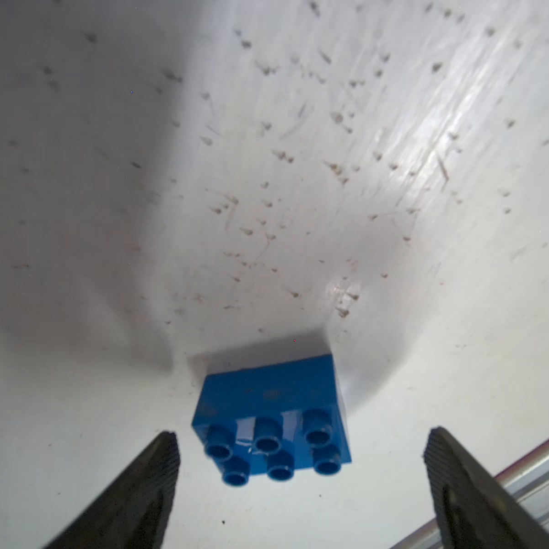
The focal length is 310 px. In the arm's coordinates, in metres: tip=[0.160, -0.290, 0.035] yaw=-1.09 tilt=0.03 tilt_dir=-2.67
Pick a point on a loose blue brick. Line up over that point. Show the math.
Loose blue brick: at (272, 405)
Spot straight below the gripper: (298, 435)
Gap right in the picture ≈ -0.008 m
Gap up in the picture ≈ 0.008 m
Picture right, in the arm's axes = (cos(yaw), sin(yaw)) = (cos(-1.09), sin(-1.09)) = (0.462, -0.887)
Picture up, in the arm's axes = (-sin(yaw), cos(yaw)) = (0.887, 0.462)
Move = gap right × picture right + gap up × picture up = -0.008 × (0.462, -0.887) + 0.008 × (0.887, 0.462) = (0.003, 0.011) m
Target = tip + move = (0.160, -0.290) + (0.003, 0.011) = (0.163, -0.279) m
Length of the move = √(0.003² + 0.011²) = 0.011 m
Already lined up (within 0.02 m)? 0.011 < 0.02, so yes
